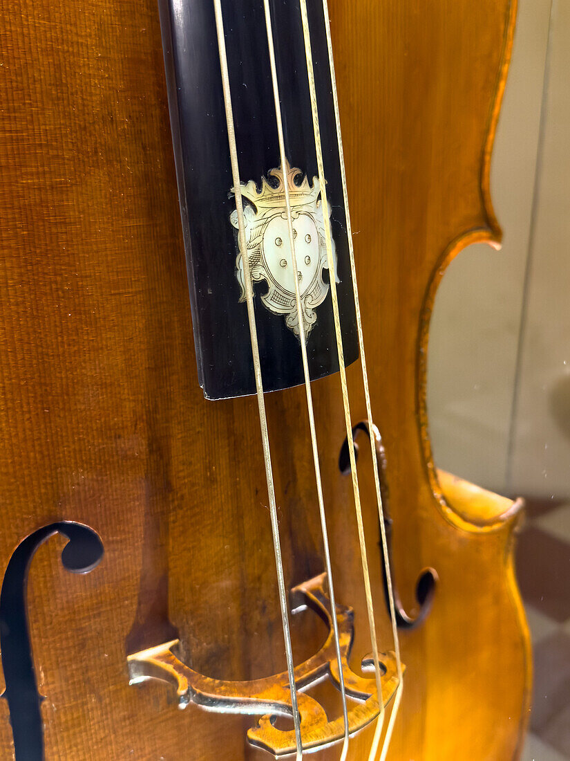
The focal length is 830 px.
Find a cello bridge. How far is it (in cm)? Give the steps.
Position in the image: (278, 685)
Edge pixels: (132, 683), (396, 681)
Apparent span = √((396 − 132)² + (683 − 681)²) = 264 px
Actual span ≈ 8.9 cm
Distance = focal length × actual span / apparent span = 830 × 8.9 / 264 = 28.0 cm
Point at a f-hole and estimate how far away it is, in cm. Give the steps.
Position in the image: (426, 573)
Edge pixels: (356, 424), (420, 623)
Apparent span = √((420 − 356)² + (623 − 424)²) = 209 px
Actual span ≈ 8.6 cm
Distance = focal length × actual span / apparent span = 830 × 8.6 / 209 = 34.2 cm
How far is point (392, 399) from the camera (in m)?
0.333
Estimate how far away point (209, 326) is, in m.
0.243
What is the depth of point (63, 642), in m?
0.259
